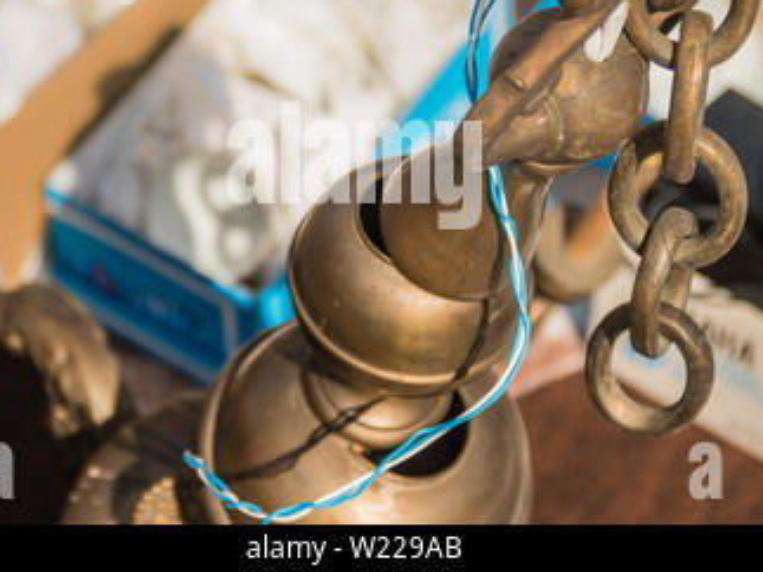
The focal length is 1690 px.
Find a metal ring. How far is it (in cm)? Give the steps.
Position in the image: (688, 98)
Opposite edges: (676, 183), (698, 10)
Size in pixels = sqrt((698 - 676)^2 + (183 - 10)^2) = 174 px
True size: about 5.3 cm
Depth = focal length * true size / size in pixels = 1690 * 5.3 / 174 = 51.5 cm
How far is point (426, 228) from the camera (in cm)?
54.0
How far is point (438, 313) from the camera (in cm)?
55.2
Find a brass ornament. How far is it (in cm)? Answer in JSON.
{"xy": [457, 284], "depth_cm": 54.7}
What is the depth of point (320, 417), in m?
0.62
